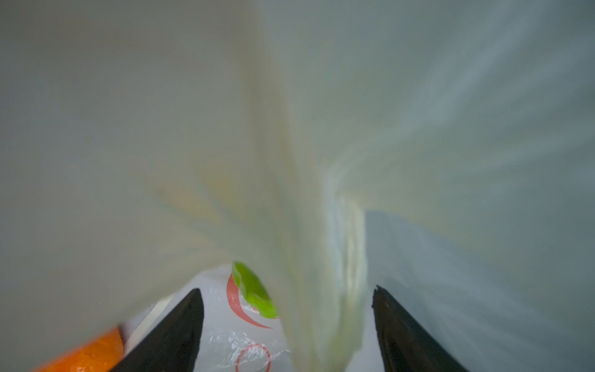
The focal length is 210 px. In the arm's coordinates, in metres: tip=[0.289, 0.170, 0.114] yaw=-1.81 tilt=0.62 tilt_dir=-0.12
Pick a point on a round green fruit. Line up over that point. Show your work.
Round green fruit: at (253, 290)
Where the gripper would land: (298, 255)
Error right in the image ~ -0.037 m
Error up in the image ~ -0.023 m
Image right, in the arm's axes = (cos(yaw), sin(yaw)) = (cos(-1.81), sin(-1.81)) = (-0.237, -0.972)
Image up, in the arm's axes = (-sin(yaw), cos(yaw)) = (0.972, -0.237)
Move = error right * image right + error up * image up = -0.037 * (-0.237, -0.972) + (-0.023) * (0.972, -0.237) = (-0.014, 0.041) m
Goal = tip + move = (0.289, 0.170) + (-0.014, 0.041) = (0.275, 0.211) m
Length of the move = sqrt((-0.014)**2 + 0.041**2) = 0.043 m
Lined up to begin with (within 0.02 m)? 0.043 >= 0.02, so no
